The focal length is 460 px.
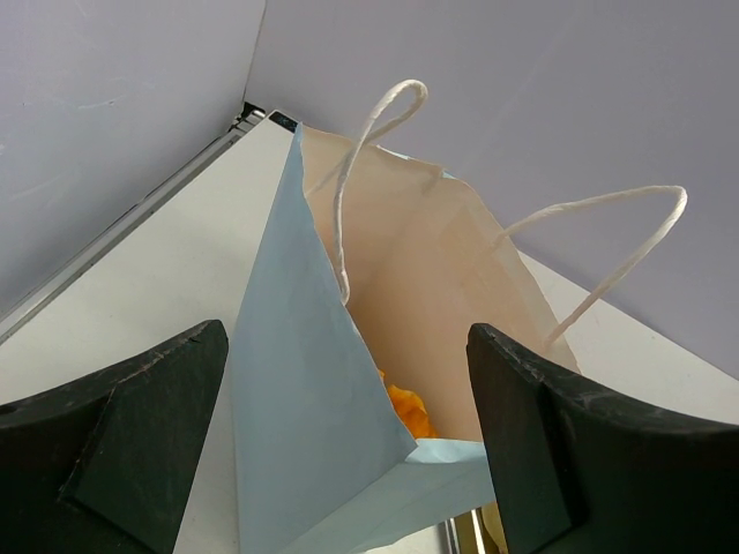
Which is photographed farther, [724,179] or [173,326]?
[724,179]

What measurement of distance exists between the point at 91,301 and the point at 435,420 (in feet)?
1.090

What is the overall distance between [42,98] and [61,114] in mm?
29

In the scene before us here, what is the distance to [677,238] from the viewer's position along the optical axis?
27.98 inches

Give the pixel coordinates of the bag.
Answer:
[300, 381]

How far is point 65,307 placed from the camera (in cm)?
41.0

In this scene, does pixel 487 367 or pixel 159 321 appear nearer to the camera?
pixel 487 367

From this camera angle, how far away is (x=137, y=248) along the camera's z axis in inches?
18.93

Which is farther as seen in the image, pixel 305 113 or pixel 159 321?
pixel 305 113

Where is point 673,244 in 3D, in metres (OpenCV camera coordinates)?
(0.502, -0.060, 0.719)

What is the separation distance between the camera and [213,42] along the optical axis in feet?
1.830

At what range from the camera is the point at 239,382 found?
38.9cm

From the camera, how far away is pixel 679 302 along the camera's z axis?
31.00 inches

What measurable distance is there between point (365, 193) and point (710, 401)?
775mm

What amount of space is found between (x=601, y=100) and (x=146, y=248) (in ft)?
2.004

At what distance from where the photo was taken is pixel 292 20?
2.153 ft

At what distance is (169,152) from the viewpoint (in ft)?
1.938

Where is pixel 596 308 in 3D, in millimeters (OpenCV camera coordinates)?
(411, 48, 785)
